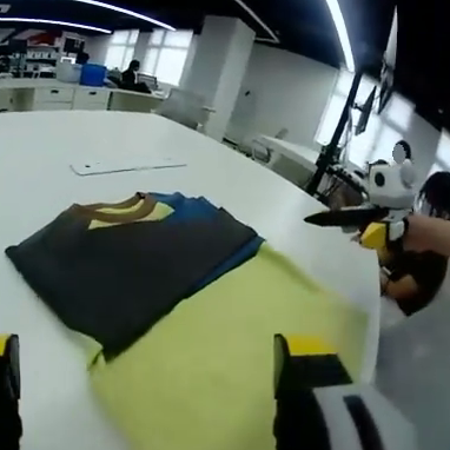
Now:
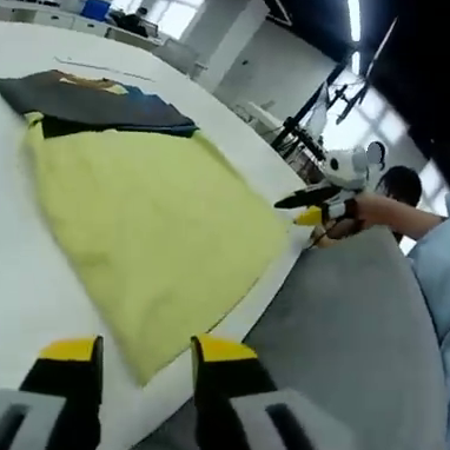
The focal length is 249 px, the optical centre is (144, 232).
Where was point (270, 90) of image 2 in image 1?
[278, 115]
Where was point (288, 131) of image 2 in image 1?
[322, 171]
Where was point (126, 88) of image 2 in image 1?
[170, 204]
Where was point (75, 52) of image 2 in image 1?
[92, 150]
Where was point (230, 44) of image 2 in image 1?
[228, 79]
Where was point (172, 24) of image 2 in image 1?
[168, 71]
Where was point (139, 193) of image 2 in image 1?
[237, 398]
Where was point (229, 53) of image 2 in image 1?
[230, 89]
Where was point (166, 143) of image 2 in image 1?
[237, 281]
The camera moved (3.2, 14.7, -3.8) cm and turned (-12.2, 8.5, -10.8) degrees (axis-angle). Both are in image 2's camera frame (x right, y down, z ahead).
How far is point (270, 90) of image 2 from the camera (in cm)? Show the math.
Same point in image 1: (278, 115)
Lens distortion: too large to triangulate
Depth ≈ 378.9 cm
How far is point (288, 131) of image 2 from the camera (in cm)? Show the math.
Same point in image 1: (322, 171)
Lens distortion: too large to triangulate
Depth ≈ 92.3 cm
